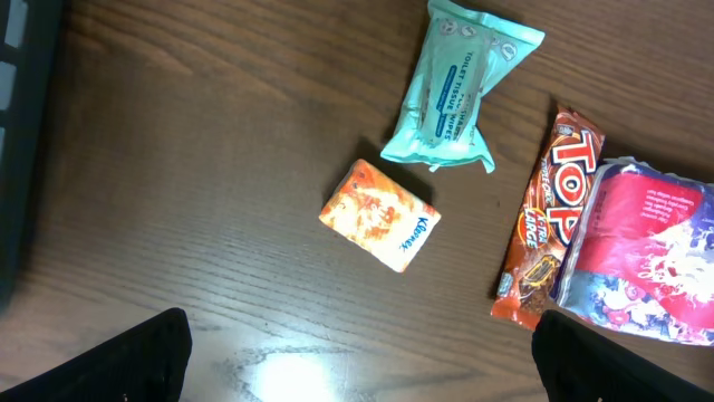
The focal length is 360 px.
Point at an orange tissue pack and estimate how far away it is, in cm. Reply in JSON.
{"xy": [379, 216], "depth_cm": 25.7}
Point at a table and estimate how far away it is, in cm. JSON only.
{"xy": [288, 375], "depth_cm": 29.1}
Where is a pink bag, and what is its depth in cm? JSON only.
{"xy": [647, 251], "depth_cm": 25.3}
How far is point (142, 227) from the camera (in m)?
0.268
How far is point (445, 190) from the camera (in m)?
0.294
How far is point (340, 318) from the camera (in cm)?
29.2
